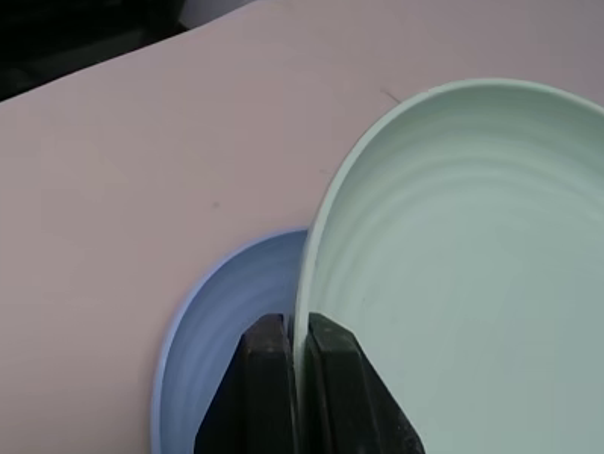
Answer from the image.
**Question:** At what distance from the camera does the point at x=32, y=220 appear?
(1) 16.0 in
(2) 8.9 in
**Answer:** 2

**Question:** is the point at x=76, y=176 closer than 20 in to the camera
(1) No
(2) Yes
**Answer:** 2

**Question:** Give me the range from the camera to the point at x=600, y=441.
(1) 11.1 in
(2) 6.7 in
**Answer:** 2

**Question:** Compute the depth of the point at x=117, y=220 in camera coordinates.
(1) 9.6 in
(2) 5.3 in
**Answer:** 1

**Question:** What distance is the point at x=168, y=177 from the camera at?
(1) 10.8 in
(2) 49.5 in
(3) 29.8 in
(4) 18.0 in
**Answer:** 1

